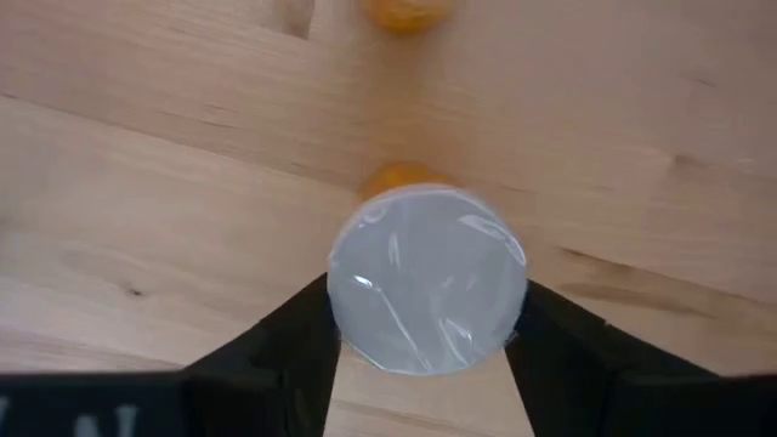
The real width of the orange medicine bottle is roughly 45 millimetres.
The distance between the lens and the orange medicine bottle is 86 millimetres.
